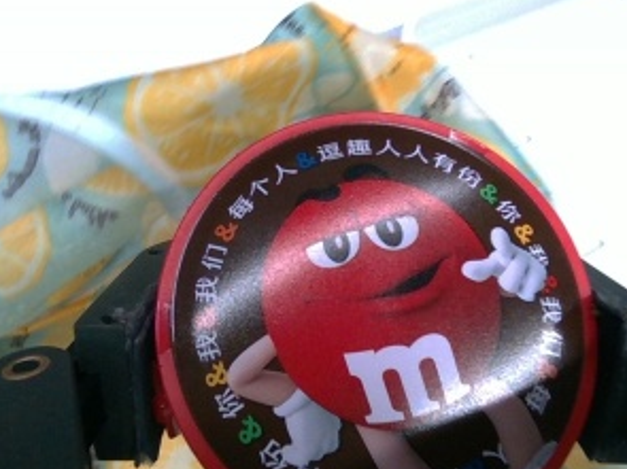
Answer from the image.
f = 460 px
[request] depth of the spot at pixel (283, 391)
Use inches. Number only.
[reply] 2.7
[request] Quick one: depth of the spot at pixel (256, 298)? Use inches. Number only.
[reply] 2.8
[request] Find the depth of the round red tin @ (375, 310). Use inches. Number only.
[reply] 2.8
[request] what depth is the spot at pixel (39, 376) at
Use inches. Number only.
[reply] 2.4
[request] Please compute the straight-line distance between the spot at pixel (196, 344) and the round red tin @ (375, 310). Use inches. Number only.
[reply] 1.1
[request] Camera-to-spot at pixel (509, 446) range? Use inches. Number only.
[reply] 2.7
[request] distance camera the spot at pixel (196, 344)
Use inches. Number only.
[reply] 2.7
